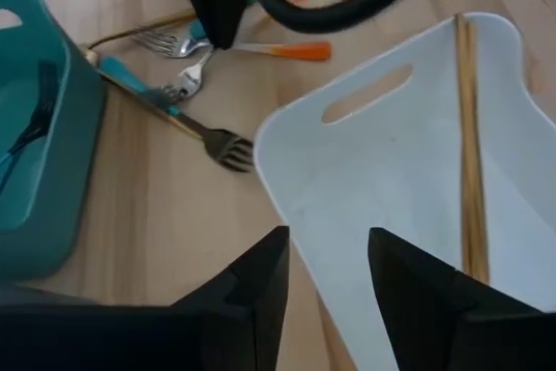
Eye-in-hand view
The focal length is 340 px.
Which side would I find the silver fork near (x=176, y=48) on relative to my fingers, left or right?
Left
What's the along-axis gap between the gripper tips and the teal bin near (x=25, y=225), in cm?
Around 8.0 cm
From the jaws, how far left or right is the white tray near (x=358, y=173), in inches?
Right 1.1 in
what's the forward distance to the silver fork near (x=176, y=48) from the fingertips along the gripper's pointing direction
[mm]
Around 223 mm
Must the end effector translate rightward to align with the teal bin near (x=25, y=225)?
No
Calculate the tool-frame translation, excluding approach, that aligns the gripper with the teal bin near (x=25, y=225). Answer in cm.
Left 17.6 cm / down 3.3 cm
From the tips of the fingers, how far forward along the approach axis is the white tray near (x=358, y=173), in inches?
Around 4.9 in
